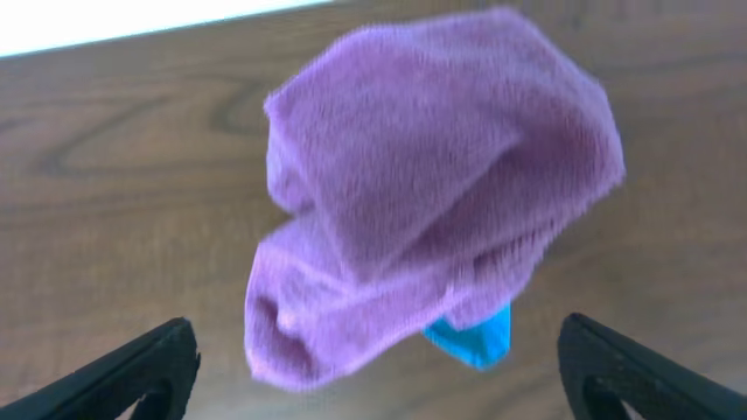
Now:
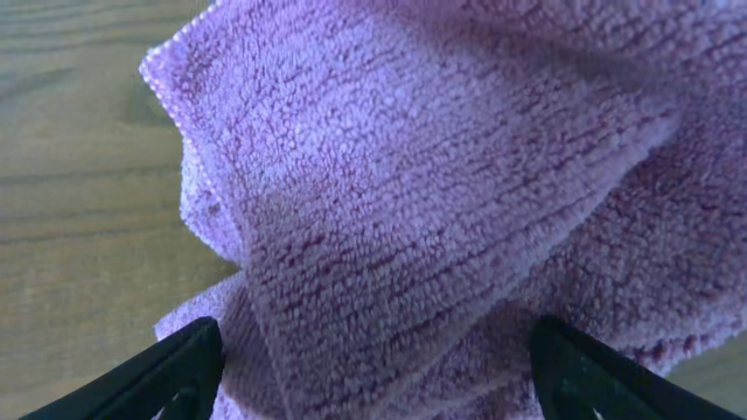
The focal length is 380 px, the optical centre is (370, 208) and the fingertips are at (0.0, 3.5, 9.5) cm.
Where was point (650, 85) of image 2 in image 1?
[505, 114]
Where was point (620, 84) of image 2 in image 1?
[493, 114]
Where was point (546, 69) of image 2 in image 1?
[462, 107]
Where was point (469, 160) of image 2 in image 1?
[426, 149]
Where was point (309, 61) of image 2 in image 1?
[345, 104]
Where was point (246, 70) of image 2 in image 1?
[315, 106]
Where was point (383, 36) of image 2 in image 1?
[385, 92]
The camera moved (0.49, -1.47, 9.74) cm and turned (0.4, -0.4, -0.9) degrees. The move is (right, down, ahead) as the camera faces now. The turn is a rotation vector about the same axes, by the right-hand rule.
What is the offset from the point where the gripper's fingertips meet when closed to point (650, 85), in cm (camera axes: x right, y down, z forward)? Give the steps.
Match in image 1: (505, 114)
Lens distortion: small
Corrected for the turn = (505, 114) rotated by (-0.4, 0.4, 0.9) degrees = (509, 119)
Shift in x = 509 - 650 = -141 px
Pixels from centre = 509 - 370 = 139 px
Depth = (focal length × move right - pixels from centre × move ahead) / shift = (380 × 0.49 - 139 × 9.74) / (-141) = (186.2 - 1353.86) / (-141) = -1167.66 / (-141) = 8.3 cm
Right of the camera = (x - centre x) × depth / focal length = (650 - 370) × 8.3 / 380 = 6.1 cm
Down from the camera = (y - centre y) × depth / focal length = (85 - 208) × 8.3 / 380 = -2.7 cm
Offset = (right, down, depth) - fingertips = (6.1, -2.7, 8.3) - (0.0, 3.5, 9.5) = (6.1, -6.2, -1.2) cm
Between the fingers? no
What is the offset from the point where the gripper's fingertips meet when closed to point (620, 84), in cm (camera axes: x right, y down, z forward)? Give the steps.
Match in image 1: (493, 114)
Lens distortion: small
Corrected for the turn = (493, 114) rotated by (-0.4, 0.4, 0.9) degrees = (497, 119)
Shift in x = 497 - 620 = -123 px
Pixels from centre = 497 - 370 = 127 px
Depth = (focal length × move right - pixels from centre × move ahead) / shift = (380 × 0.49 - 127 × 9.74) / (-123) = (186.2 - 1236.98) / (-123) = -1050.78 / (-123) = 8.5 cm
Right of the camera = (x - centre x) × depth / focal length = (620 - 370) × 8.5 / 380 = 5.6 cm
Down from the camera = (y - centre y) × depth / focal length = (84 - 208) × 8.5 / 380 = -2.8 cm
Offset = (right, down, depth) - fingertips = (5.6, -2.8, 8.5) - (0.0, 3.5, 9.5) = (5.6, -6.3, -1.0) cm
Between the fingers? no
